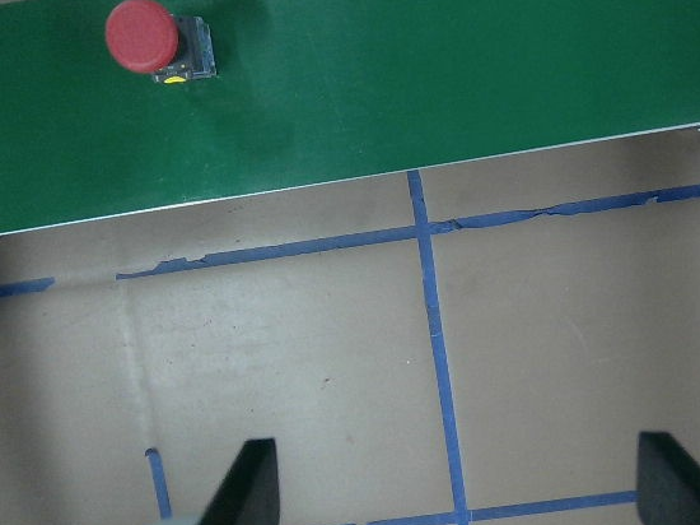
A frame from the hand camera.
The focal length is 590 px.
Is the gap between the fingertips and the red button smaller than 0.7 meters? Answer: Yes
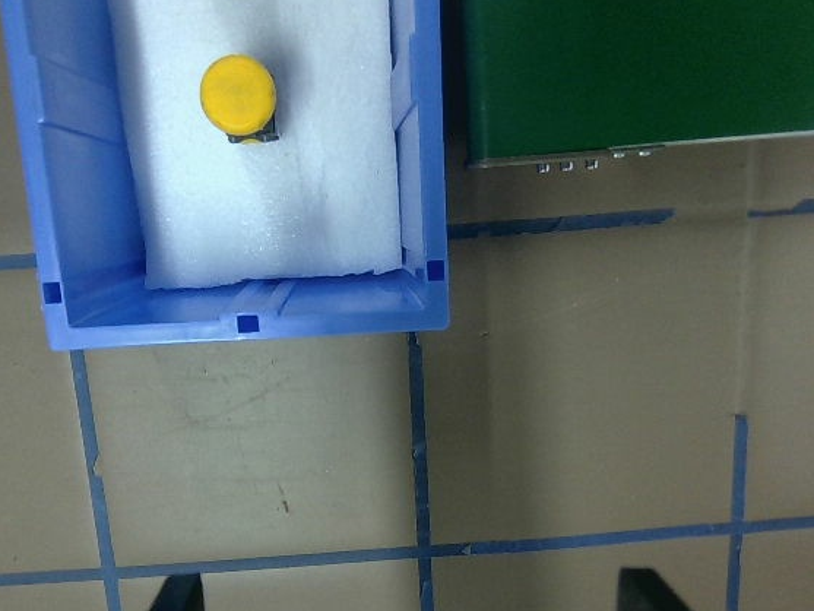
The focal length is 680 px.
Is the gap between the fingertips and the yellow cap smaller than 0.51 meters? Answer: Yes
